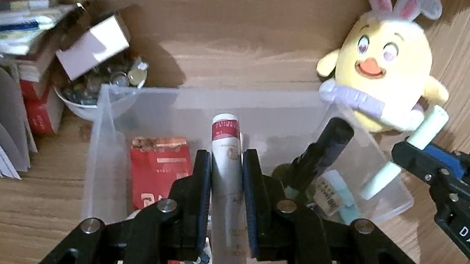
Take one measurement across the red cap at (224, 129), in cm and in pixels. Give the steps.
True size ≈ 1.4 cm
Edge pixels: (211, 130), (239, 128)
Size in the image = √((239 − 211)² + (130 − 128)²) = 28 px
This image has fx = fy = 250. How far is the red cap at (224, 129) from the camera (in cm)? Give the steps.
Depth = focal length × true size ÷ size in the image = 250 × 1.4 ÷ 28 = 12.5 cm
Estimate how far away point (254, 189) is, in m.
0.087
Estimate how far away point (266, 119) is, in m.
0.279
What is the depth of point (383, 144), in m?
0.339
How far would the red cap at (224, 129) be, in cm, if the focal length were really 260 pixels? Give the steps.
Depth = focal length × true size ÷ size in the image = 260 × 1.4 ÷ 28 = 13.0 cm
